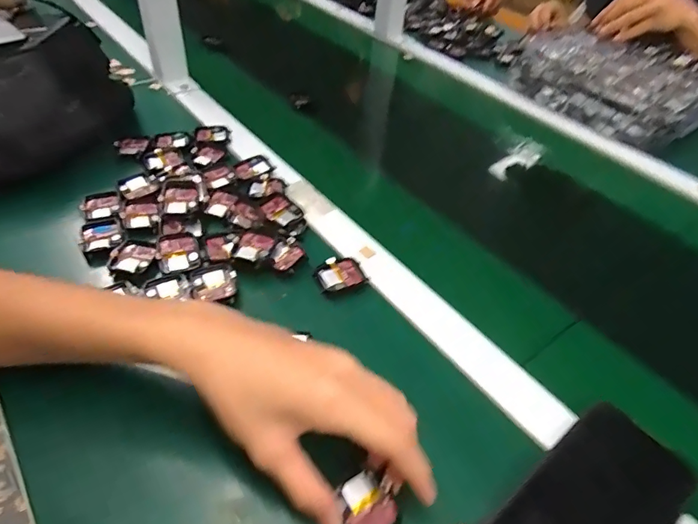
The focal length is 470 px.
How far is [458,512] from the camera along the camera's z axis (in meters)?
0.305

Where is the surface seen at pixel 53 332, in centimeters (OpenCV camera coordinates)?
(-18.7, 4.4, 29.6)

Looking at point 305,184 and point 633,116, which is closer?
point 305,184

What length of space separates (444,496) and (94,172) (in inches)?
19.00

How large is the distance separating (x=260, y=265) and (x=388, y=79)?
711 mm

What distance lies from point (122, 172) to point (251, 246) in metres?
0.205

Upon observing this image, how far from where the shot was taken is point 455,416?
0.345 metres

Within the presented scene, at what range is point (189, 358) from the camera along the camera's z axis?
0.928 ft

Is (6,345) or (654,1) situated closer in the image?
(6,345)

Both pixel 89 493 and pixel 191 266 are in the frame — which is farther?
pixel 191 266

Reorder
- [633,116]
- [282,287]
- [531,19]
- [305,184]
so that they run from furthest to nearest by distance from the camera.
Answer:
[531,19] > [633,116] > [305,184] > [282,287]

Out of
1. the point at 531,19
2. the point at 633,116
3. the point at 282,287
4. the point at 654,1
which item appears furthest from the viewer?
the point at 531,19

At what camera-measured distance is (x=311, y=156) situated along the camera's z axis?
951 mm

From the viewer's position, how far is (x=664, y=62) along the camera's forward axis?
747mm

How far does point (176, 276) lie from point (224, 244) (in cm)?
5.5

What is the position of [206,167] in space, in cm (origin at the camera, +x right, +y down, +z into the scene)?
(-16.5, -10.9, 54.2)

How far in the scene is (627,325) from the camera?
79.9 cm

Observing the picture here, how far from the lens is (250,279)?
1.399 ft

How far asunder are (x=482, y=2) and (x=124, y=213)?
36.62 inches

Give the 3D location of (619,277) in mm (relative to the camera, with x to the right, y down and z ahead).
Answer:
(461, 26, 799)

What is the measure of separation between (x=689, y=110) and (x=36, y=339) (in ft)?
2.581

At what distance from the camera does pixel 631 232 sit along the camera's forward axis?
805 millimetres

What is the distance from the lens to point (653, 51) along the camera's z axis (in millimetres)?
764
